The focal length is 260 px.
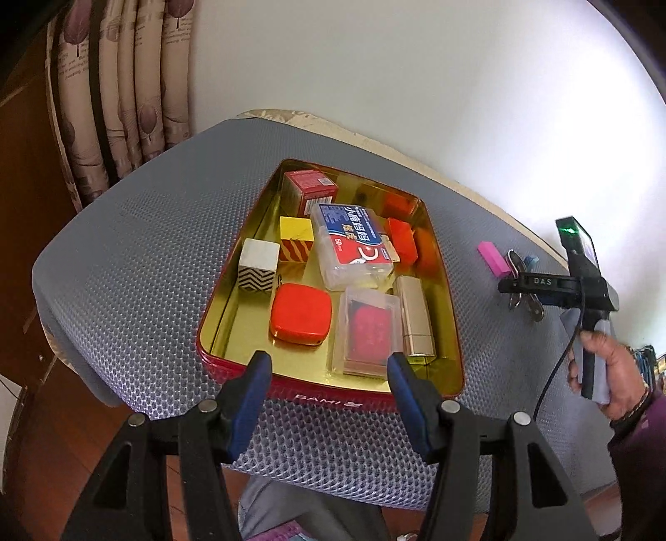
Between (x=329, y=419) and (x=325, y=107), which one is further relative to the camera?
(x=325, y=107)

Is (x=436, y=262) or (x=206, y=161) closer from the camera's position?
(x=436, y=262)

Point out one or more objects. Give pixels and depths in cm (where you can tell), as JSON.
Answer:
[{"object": "white zigzag cube", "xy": [258, 266], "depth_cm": 19.8}, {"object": "flat red case", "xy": [300, 313], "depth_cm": 20.7}, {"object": "yellow cube", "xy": [296, 238], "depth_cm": 23.2}, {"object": "red tin", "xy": [333, 397], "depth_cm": 15.8}, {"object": "clear box", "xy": [369, 337]}]

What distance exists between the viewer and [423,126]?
0.463 metres

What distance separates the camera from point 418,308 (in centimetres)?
23.4

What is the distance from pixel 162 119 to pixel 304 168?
2.049 ft

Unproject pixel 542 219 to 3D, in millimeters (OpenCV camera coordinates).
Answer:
(565, -173, 485)

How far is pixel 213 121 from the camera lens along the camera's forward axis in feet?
1.951

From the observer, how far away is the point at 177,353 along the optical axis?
17.9 cm

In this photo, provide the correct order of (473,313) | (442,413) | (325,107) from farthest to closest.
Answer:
(325,107) > (473,313) > (442,413)

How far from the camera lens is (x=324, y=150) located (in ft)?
1.427

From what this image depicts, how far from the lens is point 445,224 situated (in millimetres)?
379

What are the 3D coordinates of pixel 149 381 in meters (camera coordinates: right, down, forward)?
(-0.144, 0.077, 0.157)

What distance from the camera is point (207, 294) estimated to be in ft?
0.709

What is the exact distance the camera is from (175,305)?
0.667ft

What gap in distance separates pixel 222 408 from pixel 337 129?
58.6 centimetres

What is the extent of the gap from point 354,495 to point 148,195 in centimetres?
41.3

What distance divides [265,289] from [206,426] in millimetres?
164
